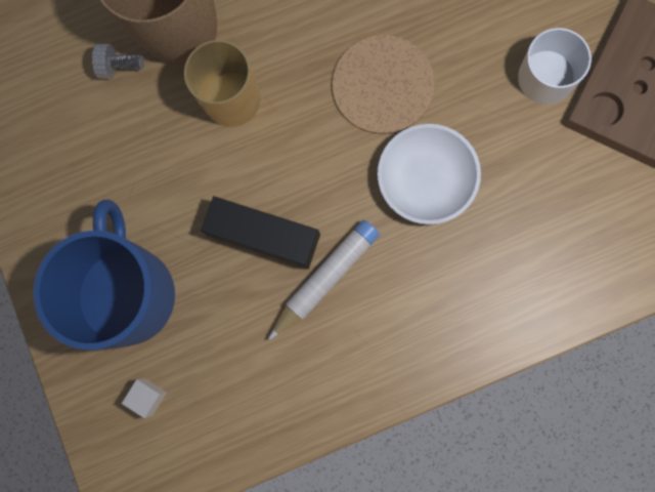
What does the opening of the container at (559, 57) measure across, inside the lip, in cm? 5 centimeters
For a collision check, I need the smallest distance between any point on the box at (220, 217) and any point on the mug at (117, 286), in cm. 4 centimeters
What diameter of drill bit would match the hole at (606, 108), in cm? 3 centimeters
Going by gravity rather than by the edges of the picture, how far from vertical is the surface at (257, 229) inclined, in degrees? 90 degrees
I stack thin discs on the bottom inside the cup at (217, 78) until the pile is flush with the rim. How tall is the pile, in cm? 6 centimeters
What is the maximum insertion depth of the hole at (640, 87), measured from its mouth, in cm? 1 centimeter
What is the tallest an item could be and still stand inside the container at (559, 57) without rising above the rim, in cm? 4 centimeters
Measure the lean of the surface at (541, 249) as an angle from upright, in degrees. 90 degrees
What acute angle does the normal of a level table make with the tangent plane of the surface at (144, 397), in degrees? 90 degrees
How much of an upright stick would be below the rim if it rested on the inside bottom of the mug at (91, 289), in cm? 7 centimeters
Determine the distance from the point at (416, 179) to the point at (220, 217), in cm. 16 centimeters
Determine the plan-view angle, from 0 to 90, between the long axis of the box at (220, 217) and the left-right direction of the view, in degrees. 18 degrees
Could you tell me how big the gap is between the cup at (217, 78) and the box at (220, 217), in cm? 6 centimeters
